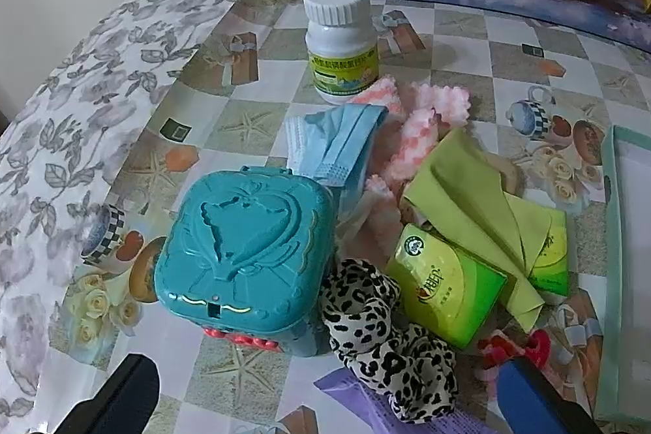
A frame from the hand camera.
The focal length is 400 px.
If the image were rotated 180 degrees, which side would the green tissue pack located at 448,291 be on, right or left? left
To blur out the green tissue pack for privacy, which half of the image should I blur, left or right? right
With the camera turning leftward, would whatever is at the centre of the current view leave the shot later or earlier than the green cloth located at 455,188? later
